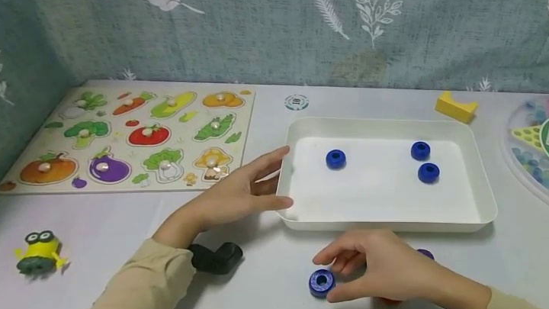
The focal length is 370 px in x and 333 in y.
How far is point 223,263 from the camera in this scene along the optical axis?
1.404 feet

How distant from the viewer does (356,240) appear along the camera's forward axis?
36.9 centimetres

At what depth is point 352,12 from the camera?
0.548m

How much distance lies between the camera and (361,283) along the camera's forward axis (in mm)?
349

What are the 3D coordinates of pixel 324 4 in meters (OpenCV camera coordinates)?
(0.075, -0.255, 0.548)

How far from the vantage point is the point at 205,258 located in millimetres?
419

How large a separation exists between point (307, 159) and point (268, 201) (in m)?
0.129

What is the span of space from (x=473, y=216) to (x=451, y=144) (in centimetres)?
13.1

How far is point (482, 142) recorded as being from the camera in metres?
0.516

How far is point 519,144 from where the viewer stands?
1.627 feet

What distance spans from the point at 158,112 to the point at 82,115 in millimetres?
109

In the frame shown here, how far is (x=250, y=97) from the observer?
0.641 meters

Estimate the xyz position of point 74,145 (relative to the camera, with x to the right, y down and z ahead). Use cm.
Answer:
(-27.5, -1.7, 60.1)

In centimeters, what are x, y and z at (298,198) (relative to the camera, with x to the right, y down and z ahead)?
(3.3, 6.5, 50.3)

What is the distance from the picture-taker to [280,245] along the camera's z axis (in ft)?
1.508
